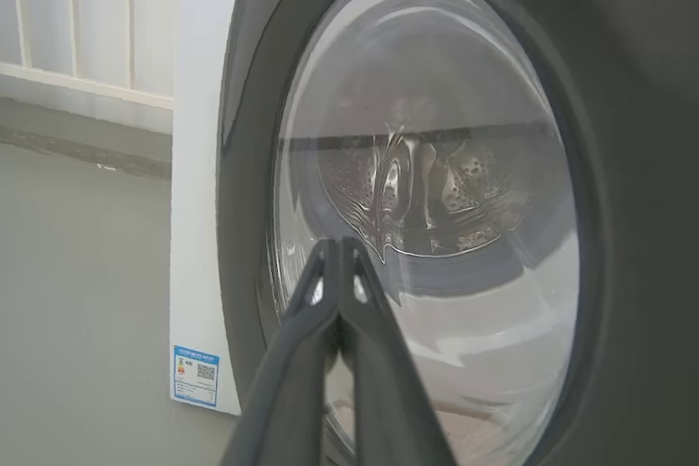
<question>Set the gripper width for the small blue label: how wide is it?
A. 7.0 cm B. 4.3 cm C. 18.6 cm D. 11.5 cm</question>
<answer>A.</answer>
<question>Range to the small blue label?
A. 61.0 cm B. 122.6 cm</question>
<answer>A.</answer>
